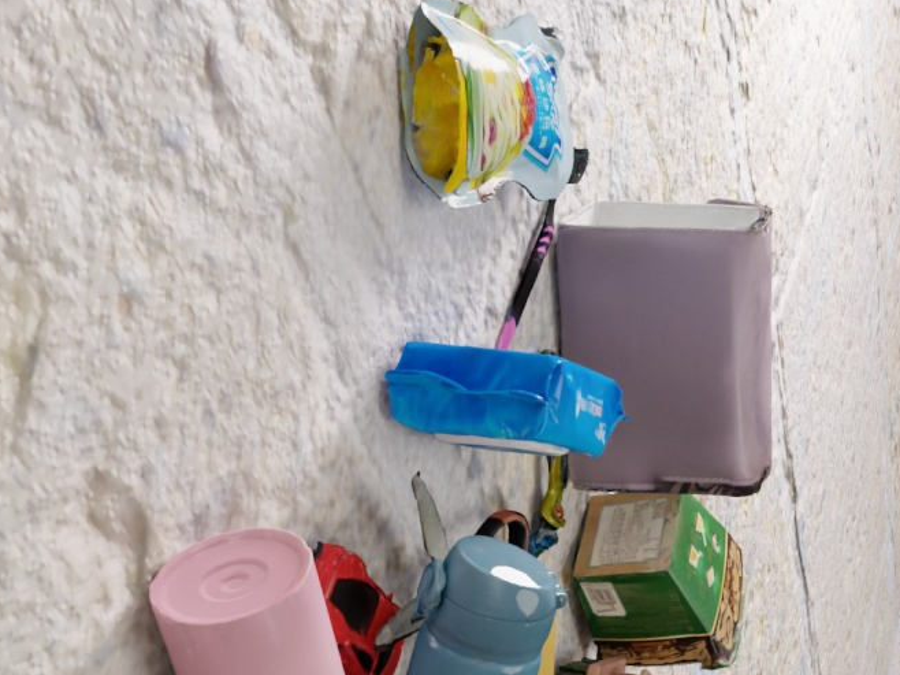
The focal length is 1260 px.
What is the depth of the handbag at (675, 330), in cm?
88.1
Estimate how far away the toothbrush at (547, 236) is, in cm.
81.2
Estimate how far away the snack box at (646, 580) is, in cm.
95.4
